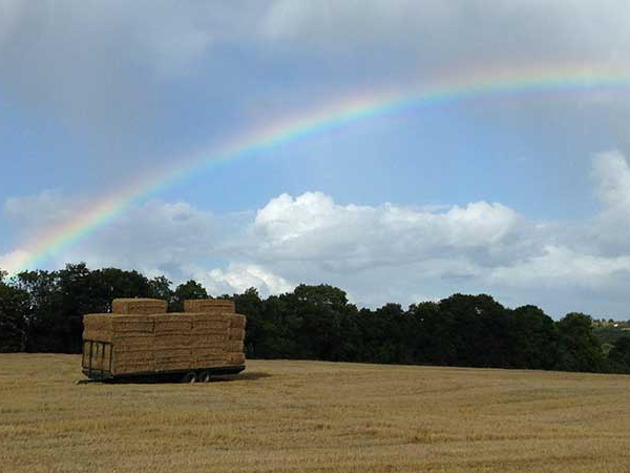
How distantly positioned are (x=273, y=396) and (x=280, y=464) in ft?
42.2

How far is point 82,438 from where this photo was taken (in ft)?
57.6

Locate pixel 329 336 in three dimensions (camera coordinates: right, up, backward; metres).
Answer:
(1.08, -7.46, -69.23)

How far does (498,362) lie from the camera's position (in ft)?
228

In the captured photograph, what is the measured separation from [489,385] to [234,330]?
9.57m

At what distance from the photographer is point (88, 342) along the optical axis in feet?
108

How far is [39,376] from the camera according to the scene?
3511cm

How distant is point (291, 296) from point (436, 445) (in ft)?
178

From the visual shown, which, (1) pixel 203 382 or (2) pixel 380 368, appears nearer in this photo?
(1) pixel 203 382

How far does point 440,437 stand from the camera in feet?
59.0

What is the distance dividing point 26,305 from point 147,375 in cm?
3312

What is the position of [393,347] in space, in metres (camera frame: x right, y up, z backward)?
(5.83, -8.24, -68.91)

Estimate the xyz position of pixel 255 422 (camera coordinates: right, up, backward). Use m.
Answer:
(-1.30, -4.08, -20.59)

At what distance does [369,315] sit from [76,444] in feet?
183

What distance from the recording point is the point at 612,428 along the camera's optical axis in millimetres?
20249

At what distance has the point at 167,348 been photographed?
3245cm

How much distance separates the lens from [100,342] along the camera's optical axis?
32.0m

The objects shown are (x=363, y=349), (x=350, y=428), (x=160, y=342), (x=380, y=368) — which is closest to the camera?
(x=350, y=428)

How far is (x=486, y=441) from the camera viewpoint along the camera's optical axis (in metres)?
17.5

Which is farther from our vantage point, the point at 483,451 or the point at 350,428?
the point at 350,428

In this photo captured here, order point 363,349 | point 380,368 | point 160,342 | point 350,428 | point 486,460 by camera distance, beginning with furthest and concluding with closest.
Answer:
point 363,349 > point 380,368 > point 160,342 > point 350,428 > point 486,460

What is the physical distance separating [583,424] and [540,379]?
14.4 m

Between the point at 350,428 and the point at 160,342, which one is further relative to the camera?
the point at 160,342
